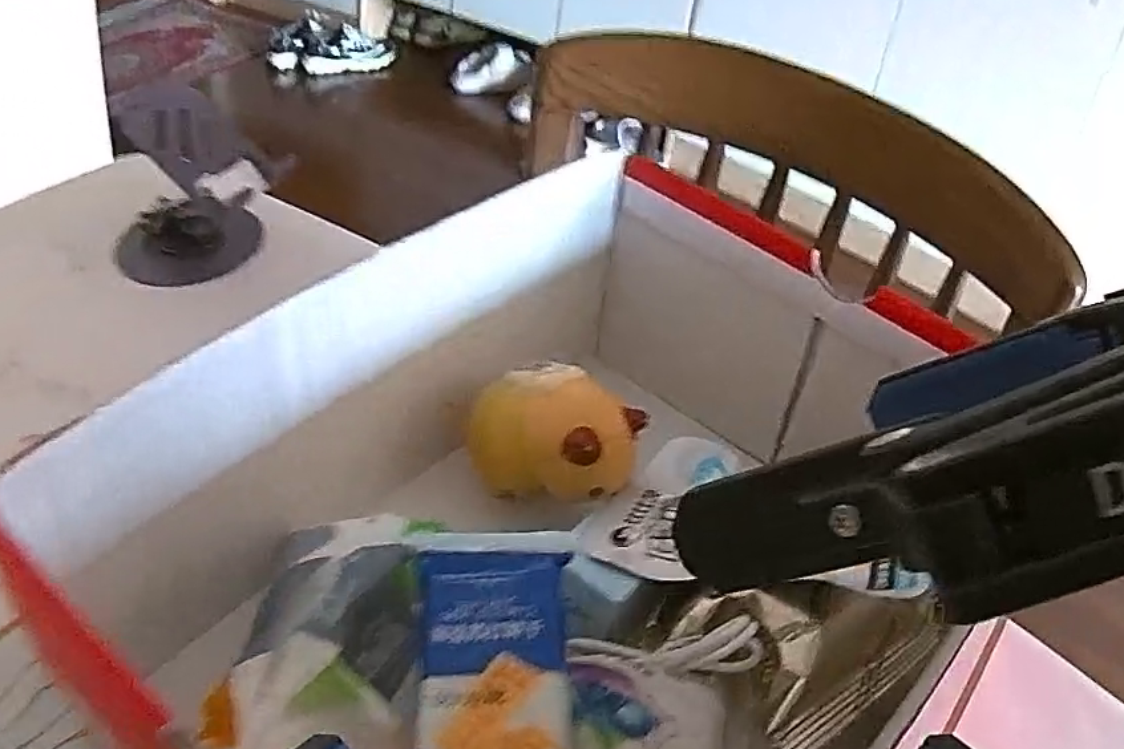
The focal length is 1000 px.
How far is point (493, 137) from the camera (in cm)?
217.4
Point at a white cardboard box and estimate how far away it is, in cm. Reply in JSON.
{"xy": [138, 529], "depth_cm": 27.3}
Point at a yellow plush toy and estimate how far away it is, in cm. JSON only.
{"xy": [545, 426], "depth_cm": 33.8}
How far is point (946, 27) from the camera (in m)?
1.608
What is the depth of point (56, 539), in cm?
24.5
